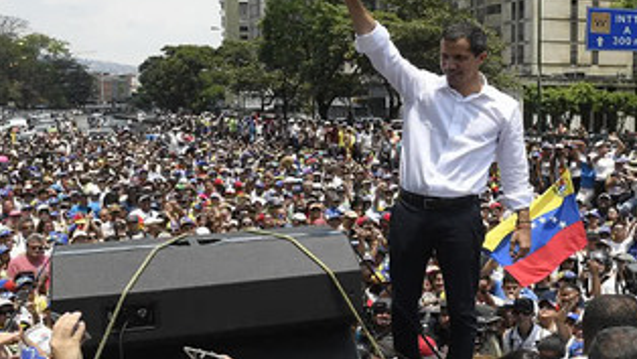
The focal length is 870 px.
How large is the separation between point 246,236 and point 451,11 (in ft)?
147

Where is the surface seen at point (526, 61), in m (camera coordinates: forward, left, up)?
(66.06, -16.22, 9.20)

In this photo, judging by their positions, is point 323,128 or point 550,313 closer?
point 550,313

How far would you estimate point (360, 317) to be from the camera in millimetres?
3337

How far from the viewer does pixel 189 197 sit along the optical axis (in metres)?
19.2

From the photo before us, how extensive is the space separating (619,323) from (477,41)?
1410 millimetres

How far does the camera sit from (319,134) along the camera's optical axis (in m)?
41.0

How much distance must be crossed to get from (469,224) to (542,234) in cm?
468

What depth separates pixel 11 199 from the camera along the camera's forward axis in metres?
19.0

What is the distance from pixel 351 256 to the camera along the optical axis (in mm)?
3410

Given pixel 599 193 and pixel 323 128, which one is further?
pixel 323 128

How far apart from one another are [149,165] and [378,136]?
31.7 feet

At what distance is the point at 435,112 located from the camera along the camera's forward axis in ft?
13.1

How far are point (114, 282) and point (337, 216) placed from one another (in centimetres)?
1118

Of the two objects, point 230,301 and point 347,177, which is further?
point 347,177

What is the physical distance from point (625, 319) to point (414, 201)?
107 centimetres

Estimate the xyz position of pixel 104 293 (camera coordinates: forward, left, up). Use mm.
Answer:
(3082, 720, -385)

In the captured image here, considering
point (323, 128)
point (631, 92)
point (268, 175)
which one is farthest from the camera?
point (631, 92)

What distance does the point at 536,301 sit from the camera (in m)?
9.17

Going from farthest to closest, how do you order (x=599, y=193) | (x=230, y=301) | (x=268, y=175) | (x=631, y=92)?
(x=631, y=92) → (x=268, y=175) → (x=599, y=193) → (x=230, y=301)

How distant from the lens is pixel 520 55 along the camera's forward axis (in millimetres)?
66596

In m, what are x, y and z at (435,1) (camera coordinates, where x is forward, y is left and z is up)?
(45.44, -6.19, 9.51)

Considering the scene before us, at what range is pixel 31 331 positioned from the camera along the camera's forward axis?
27.2 ft
